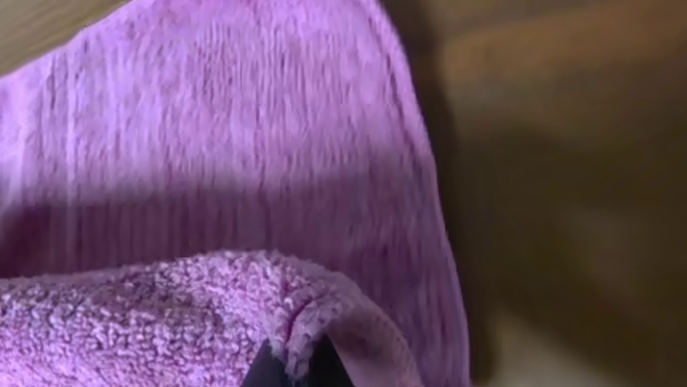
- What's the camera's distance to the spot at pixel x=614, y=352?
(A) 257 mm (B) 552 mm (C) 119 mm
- C
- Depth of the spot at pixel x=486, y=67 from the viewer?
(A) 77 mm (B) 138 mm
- B
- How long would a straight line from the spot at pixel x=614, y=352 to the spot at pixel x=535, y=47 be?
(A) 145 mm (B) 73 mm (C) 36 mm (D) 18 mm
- B
